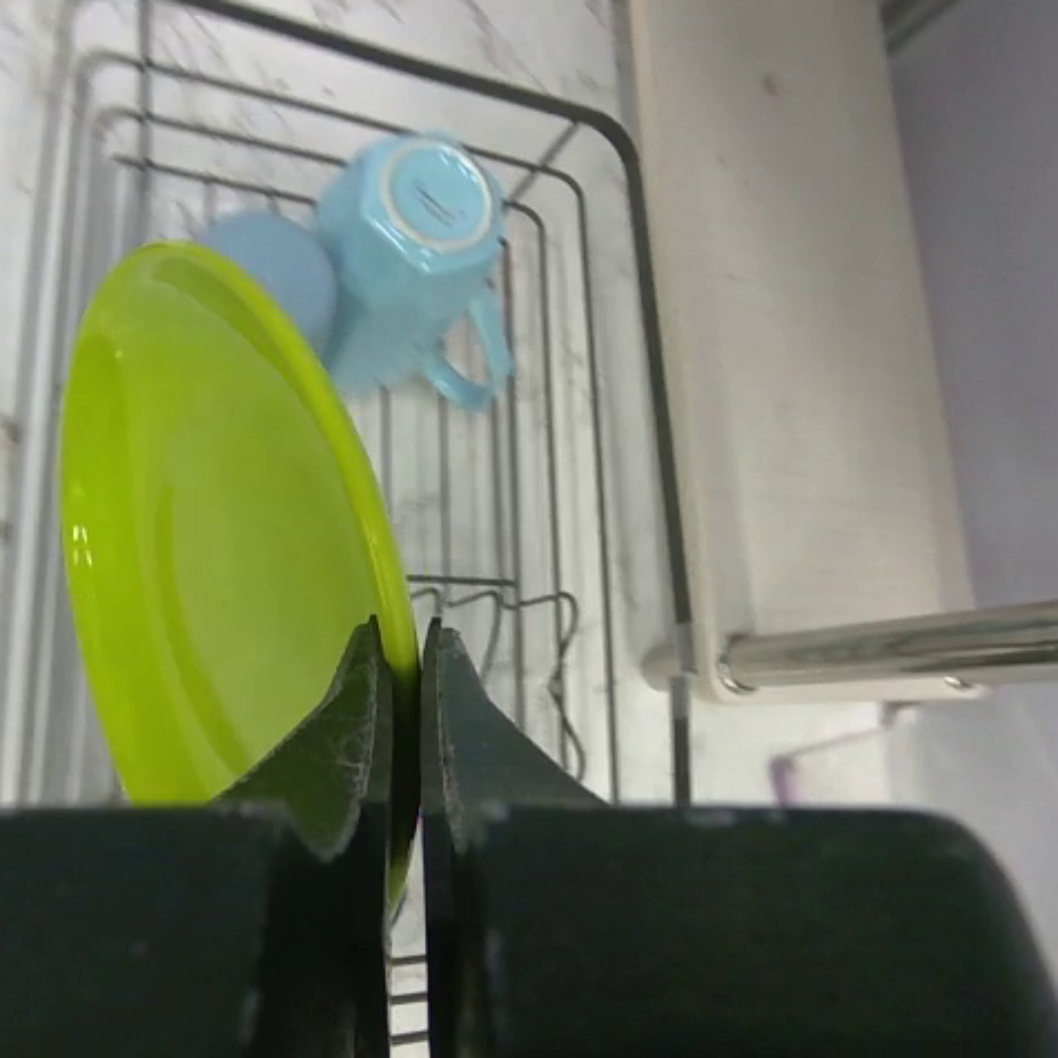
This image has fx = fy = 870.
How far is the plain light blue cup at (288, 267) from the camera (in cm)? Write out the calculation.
Real size ≈ 4.8 cm
Edge pixels: (233, 216), (335, 310)
Size in the image = √((335 − 233)² + (310 − 216)²) = 139 px
Depth = focal length × real size / size in the image = 870 × 4.8 / 139 = 30.0 cm
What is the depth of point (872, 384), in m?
0.509
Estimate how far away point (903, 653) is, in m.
0.340
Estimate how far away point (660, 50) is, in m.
0.500
